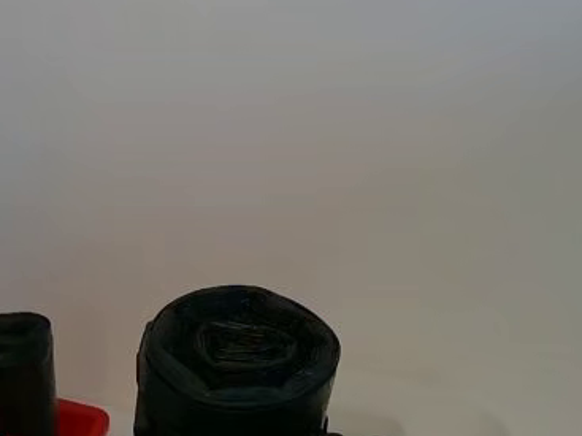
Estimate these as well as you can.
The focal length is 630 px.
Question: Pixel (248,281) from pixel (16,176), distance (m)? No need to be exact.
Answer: Approximately 0.20 m

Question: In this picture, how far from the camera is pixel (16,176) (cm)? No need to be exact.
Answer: Approximately 48 cm

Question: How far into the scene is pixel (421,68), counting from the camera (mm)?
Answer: Approximately 438 mm

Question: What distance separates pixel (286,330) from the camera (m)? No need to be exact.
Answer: Approximately 0.14 m

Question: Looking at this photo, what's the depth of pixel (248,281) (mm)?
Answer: Approximately 502 mm

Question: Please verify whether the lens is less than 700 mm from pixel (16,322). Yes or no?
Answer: Yes

